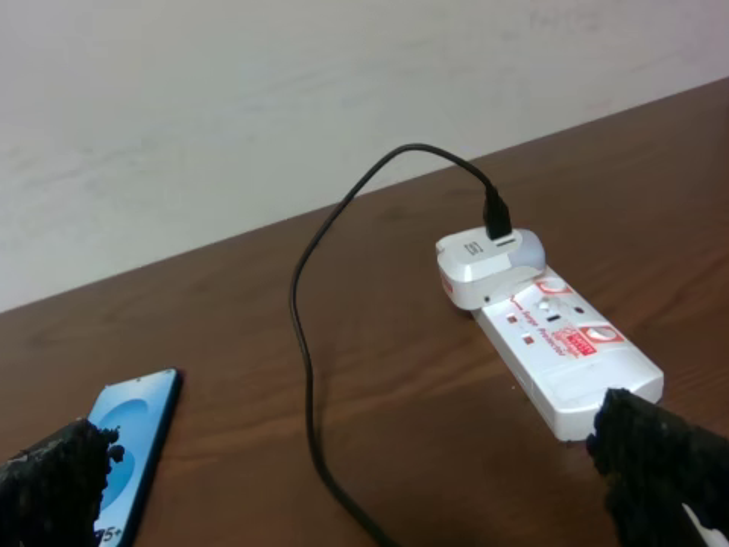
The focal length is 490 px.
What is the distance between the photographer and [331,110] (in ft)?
1.876

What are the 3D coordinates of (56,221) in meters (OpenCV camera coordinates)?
(-0.373, -0.064, 0.570)

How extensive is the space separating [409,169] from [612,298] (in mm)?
331

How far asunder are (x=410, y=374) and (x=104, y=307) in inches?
15.48

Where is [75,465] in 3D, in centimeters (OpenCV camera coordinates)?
(-5.1, 3.4, 8.3)

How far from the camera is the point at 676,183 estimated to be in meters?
0.462

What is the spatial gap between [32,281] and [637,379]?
2.162ft

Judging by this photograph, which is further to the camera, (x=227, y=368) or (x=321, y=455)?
(x=227, y=368)

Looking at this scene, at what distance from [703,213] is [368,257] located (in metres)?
0.284

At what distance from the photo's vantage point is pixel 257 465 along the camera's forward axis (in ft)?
1.017

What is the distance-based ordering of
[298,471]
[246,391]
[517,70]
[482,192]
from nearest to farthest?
[298,471]
[246,391]
[482,192]
[517,70]

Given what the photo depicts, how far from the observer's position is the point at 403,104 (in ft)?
1.915

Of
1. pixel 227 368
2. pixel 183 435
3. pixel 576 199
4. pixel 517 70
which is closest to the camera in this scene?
pixel 183 435

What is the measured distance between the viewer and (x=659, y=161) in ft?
1.648

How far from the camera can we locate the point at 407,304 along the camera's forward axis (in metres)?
0.413

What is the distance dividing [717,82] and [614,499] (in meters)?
0.720

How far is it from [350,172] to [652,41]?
0.392 m

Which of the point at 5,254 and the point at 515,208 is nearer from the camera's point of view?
the point at 515,208

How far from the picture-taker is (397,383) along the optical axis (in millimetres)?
341

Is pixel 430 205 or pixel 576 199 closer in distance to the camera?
pixel 576 199

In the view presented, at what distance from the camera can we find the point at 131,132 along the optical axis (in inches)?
21.26

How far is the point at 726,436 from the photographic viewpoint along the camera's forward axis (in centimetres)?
25.6

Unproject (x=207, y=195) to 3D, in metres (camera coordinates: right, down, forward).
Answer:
(-0.193, -0.096, 0.590)
